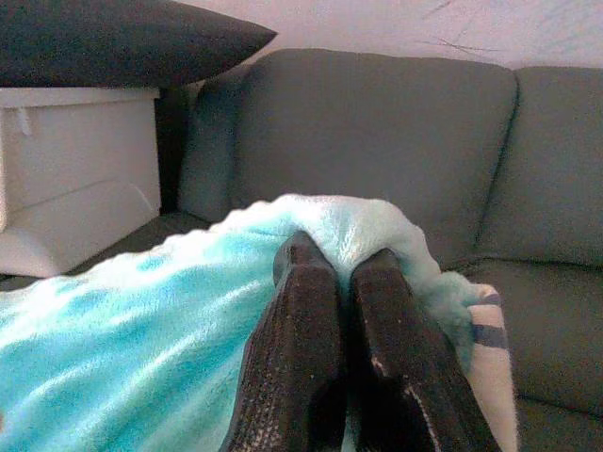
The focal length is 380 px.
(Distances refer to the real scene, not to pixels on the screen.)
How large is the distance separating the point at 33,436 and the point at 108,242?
25.49 inches

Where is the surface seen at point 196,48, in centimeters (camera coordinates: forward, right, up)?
(62.2, -17.2, 28.4)

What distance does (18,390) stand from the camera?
97mm

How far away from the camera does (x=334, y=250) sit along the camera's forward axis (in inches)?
3.33

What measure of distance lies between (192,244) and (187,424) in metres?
0.053

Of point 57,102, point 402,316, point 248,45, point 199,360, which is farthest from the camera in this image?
point 248,45

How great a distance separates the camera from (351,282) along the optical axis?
7.6 cm

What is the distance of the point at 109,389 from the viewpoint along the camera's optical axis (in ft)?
0.304

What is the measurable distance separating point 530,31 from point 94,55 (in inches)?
29.63

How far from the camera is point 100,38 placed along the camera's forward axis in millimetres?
524

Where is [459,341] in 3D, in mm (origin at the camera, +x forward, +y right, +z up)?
(97, 40, -30)

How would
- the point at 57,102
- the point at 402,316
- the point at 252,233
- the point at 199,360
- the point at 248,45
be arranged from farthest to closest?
the point at 248,45 > the point at 57,102 > the point at 252,233 > the point at 199,360 > the point at 402,316

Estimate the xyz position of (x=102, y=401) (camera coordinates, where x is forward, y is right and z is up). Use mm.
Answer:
(91, -48, -43)

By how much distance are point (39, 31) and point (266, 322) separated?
59.0cm

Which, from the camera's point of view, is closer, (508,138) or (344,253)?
(344,253)

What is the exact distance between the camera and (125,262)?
0.129 metres

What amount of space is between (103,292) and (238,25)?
67.2 centimetres

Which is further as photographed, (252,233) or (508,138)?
(508,138)

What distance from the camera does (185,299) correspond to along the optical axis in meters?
0.105

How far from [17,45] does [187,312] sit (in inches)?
21.97

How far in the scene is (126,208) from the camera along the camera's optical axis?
0.715 m

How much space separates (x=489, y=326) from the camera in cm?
9.6
